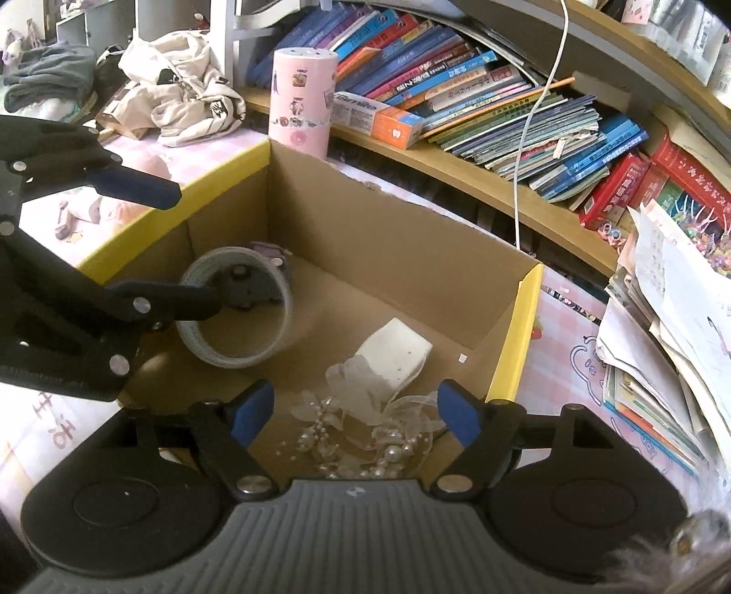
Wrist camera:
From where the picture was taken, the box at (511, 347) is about 17.5 cm away.
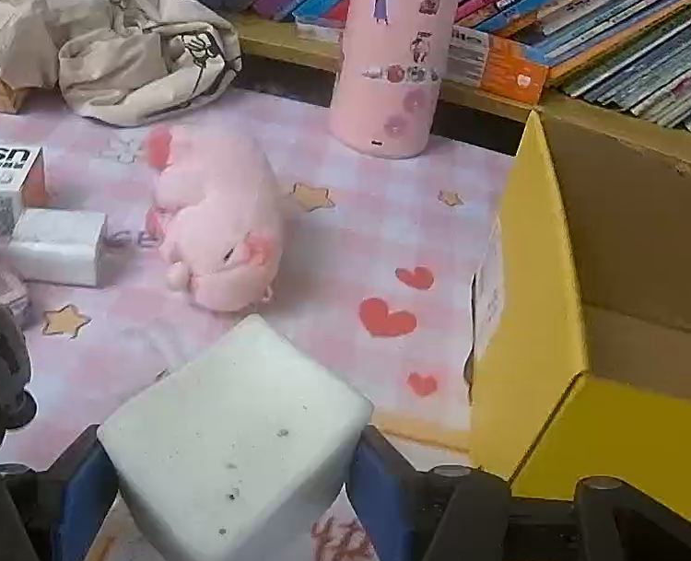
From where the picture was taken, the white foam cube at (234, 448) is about 12.7 cm away.
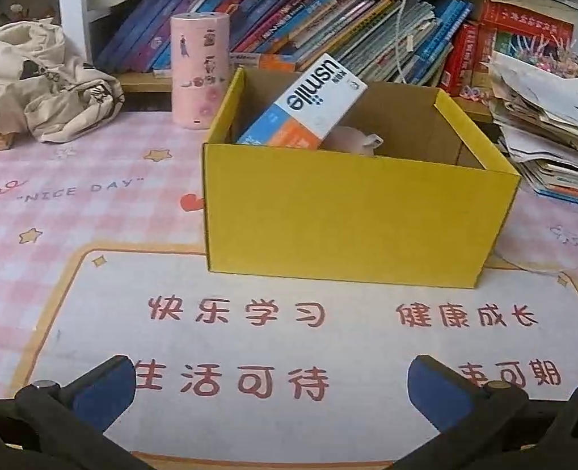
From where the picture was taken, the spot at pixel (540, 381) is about 28.1 cm away.
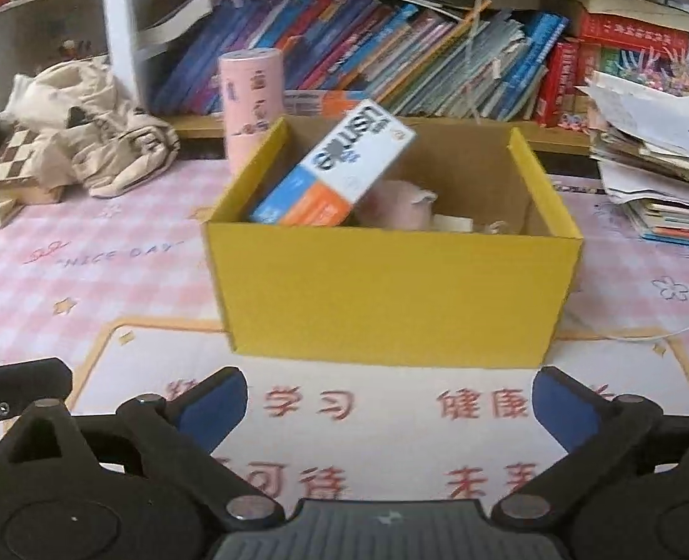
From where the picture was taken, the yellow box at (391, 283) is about 29.6 cm away.
